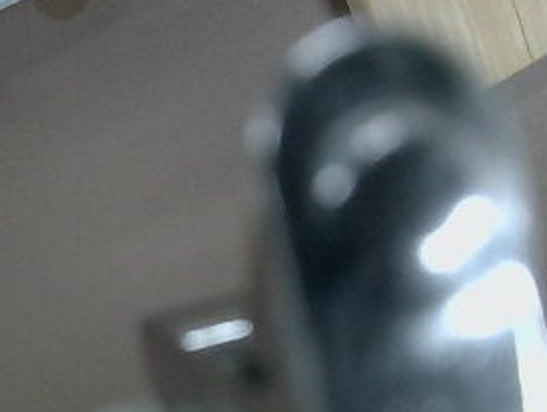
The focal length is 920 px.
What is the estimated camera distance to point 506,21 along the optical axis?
42.8 cm

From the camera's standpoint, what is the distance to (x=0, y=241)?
372 mm

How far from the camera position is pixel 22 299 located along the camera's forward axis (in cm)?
37.9

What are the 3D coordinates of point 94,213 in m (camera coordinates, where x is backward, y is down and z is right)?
(-0.386, 0.003, -0.075)

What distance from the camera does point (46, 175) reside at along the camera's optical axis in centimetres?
37.6

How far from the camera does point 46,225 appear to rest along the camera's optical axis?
0.379m

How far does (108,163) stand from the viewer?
15.17 inches

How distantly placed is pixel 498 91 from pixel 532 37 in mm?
29

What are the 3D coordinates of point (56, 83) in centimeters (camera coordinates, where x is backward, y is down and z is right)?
(-37.2, -5.0, -8.7)

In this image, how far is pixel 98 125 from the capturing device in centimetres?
38.1

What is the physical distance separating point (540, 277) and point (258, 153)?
0.542 ft

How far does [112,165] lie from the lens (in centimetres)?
38.6

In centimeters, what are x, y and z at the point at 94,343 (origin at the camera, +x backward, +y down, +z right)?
(-39.4, 5.9, -7.8)

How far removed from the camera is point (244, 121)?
0.406 m

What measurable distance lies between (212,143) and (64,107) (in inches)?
2.59
